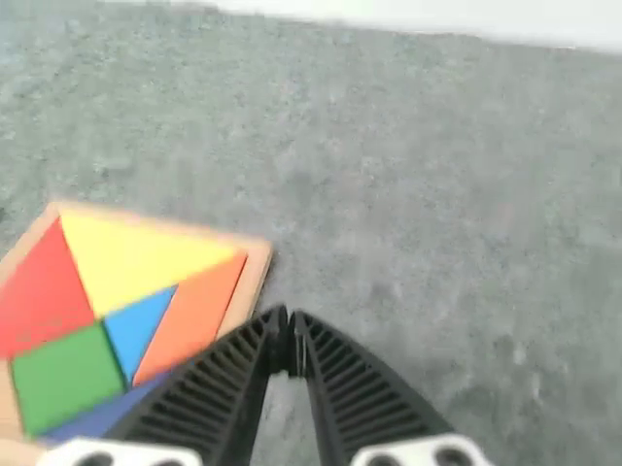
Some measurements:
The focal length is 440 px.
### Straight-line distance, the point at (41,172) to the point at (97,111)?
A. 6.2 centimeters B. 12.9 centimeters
A

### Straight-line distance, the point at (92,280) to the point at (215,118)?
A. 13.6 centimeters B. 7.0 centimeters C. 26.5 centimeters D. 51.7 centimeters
A

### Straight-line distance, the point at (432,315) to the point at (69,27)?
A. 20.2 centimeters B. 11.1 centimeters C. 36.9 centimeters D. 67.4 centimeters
C

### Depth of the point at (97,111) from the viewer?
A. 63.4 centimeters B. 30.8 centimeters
B

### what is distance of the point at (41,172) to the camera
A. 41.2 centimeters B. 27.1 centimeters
B

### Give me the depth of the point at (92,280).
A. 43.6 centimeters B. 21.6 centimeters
B

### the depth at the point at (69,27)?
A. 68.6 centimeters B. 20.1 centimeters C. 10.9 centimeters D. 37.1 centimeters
D

